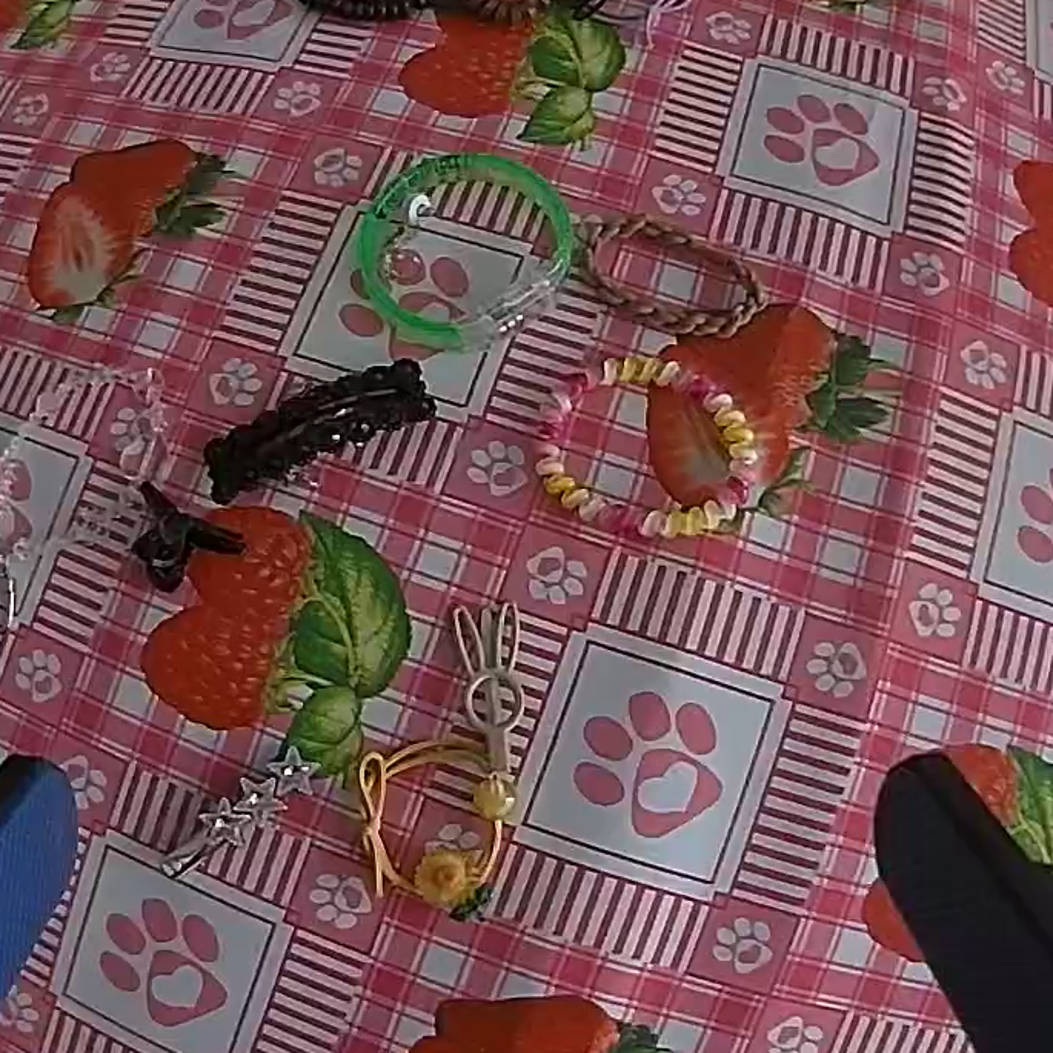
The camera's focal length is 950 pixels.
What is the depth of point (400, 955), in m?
0.279
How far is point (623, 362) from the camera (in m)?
0.318
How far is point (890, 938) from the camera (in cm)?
26.7
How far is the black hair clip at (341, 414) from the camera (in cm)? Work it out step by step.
Physical size ≈ 8.0 cm
Edge pixels: (209, 470), (423, 381)
Size in the image = √((423 - 209)² + (470 - 381)²) = 232 px
Distance from the camera = focal length × physical size / size in the image = 950 × 8.0 / 232 = 32.8 cm
